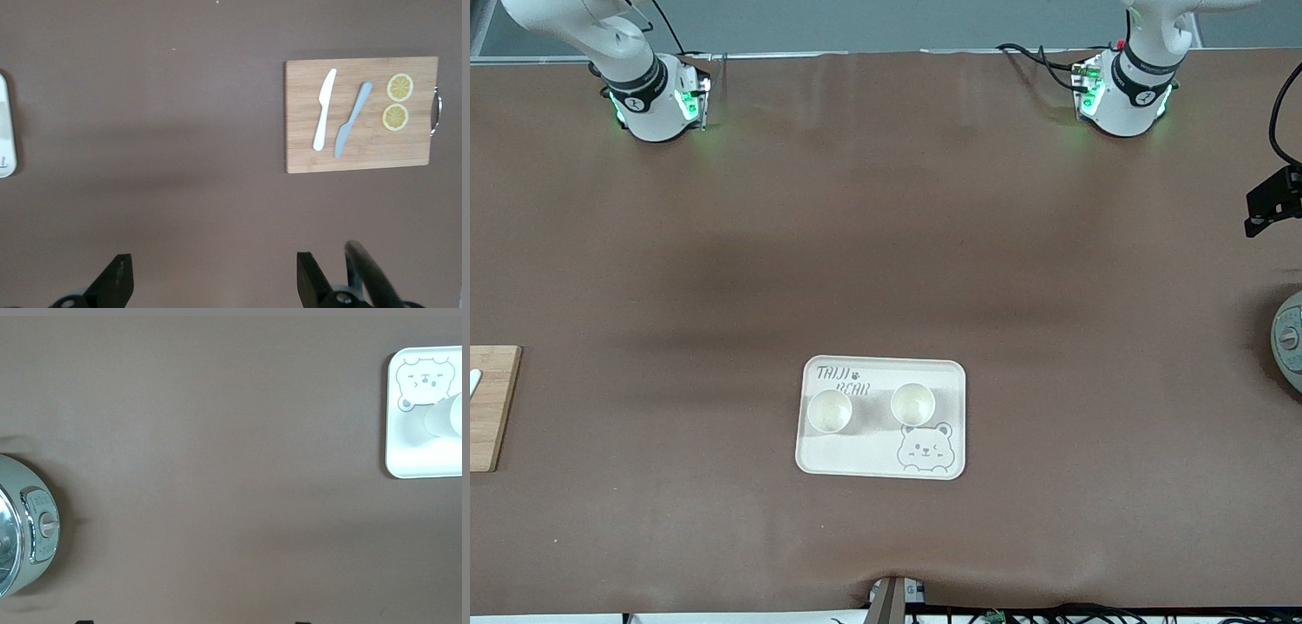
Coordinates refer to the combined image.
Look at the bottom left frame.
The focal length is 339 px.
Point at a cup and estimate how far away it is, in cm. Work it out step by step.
Pixel: (454, 416)
Edge pixels: (457, 393), (457, 436)
Apparent size = 436 - 393 = 43 px
Physical size ≈ 6.4 cm
Distance = focal length * physical size / apparent size = 339 * 6.4 / 43 = 50.5 cm
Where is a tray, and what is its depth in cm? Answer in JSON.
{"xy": [422, 461], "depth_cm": 60.3}
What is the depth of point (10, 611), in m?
0.643
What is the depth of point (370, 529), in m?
0.624
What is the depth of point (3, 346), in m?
0.574
